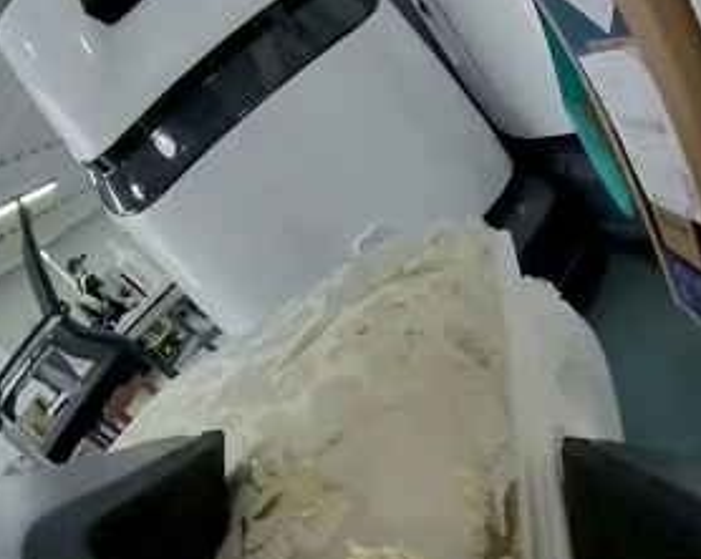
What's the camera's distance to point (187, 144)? Approximately 46.9 cm.
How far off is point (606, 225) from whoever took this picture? Approximately 55.9 cm.
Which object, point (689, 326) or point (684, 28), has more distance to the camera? Farther: point (689, 326)
